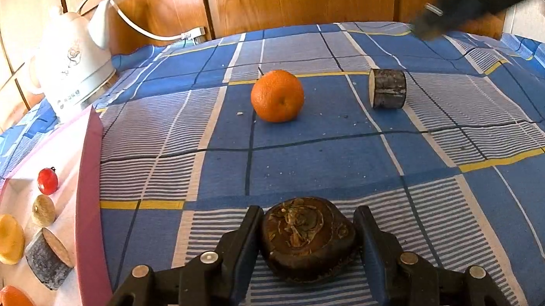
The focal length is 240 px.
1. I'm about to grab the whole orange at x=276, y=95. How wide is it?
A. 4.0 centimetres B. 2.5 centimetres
A. 4.0 centimetres
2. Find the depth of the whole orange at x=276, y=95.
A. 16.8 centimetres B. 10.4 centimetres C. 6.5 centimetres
A. 16.8 centimetres
